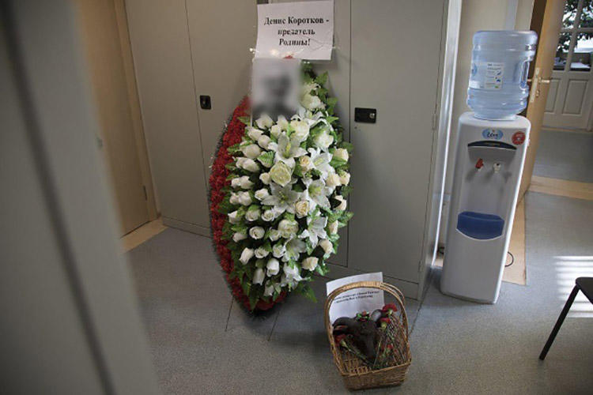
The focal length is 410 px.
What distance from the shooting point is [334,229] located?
2154 millimetres

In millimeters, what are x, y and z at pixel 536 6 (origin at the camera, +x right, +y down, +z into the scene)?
(1774, -1411, 3023)

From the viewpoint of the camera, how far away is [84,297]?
11.1 inches

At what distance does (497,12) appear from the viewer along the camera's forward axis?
2418mm

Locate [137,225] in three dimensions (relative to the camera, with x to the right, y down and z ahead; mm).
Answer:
(-1421, 250, 3648)

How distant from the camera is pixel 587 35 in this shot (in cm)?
608

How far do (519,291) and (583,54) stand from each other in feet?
17.3

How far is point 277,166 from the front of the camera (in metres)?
1.88

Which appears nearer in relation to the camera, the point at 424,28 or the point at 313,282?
the point at 424,28

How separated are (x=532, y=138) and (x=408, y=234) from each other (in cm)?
189

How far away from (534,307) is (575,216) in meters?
1.63

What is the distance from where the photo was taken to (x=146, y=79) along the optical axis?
3.25 m

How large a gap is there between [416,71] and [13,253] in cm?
222

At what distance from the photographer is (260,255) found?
1963 mm

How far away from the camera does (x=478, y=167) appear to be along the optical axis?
2363 millimetres

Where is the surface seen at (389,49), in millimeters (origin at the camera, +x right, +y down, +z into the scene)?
(503, -803, 2215)

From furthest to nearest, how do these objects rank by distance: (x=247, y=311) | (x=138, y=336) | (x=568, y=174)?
(x=568, y=174), (x=247, y=311), (x=138, y=336)

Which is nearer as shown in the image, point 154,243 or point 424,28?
point 424,28

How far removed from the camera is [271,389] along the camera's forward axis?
1985mm

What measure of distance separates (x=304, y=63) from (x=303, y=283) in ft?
4.14

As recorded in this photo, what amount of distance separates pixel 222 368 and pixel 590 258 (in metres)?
2.72

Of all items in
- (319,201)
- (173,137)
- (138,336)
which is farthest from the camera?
(173,137)

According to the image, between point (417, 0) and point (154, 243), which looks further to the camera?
point (154, 243)
